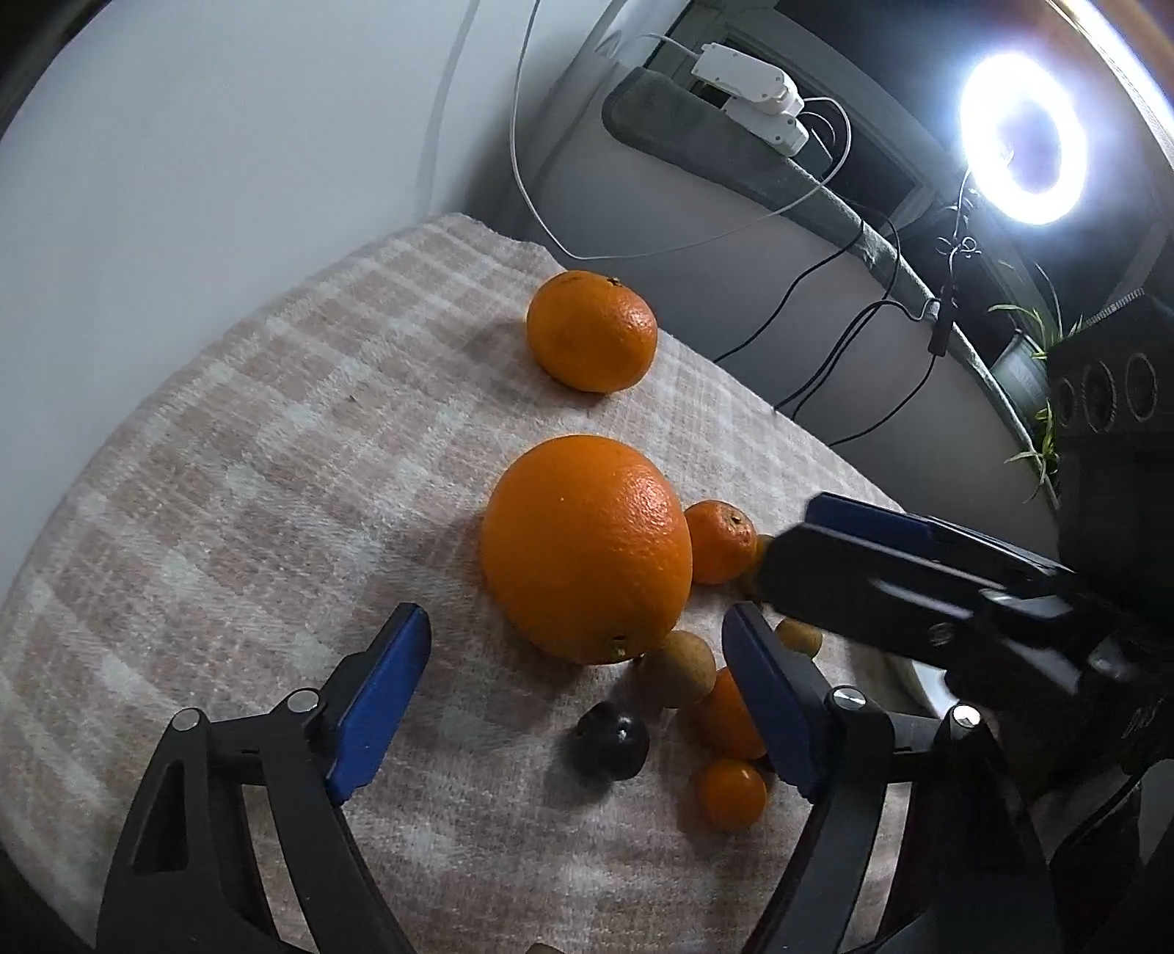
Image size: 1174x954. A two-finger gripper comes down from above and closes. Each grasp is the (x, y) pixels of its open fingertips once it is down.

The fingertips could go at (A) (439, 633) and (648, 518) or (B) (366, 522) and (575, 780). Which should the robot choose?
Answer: A

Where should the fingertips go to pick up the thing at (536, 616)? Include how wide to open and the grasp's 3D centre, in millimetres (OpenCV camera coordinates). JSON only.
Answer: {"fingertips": [[498, 452], [665, 680]], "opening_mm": 88, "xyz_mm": [0, 22, 134]}

